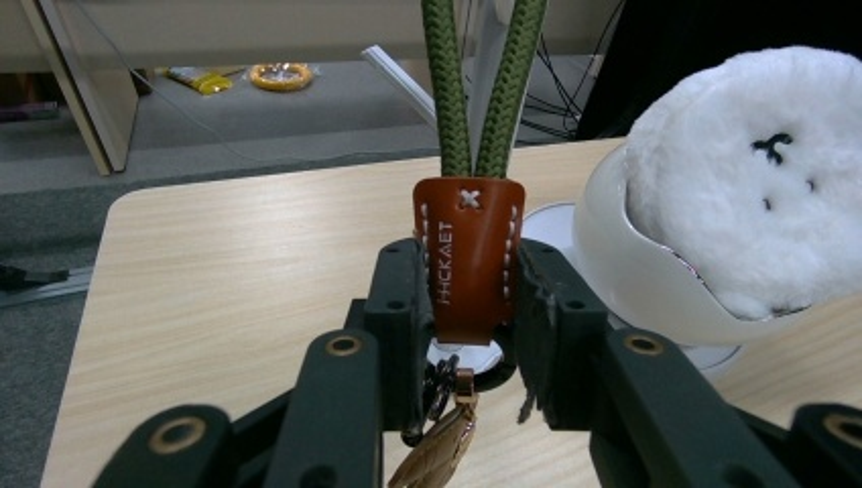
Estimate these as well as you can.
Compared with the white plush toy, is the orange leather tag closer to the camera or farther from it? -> Closer.
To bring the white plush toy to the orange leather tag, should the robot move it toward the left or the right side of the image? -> Left.
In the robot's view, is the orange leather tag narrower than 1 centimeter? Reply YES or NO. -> NO.
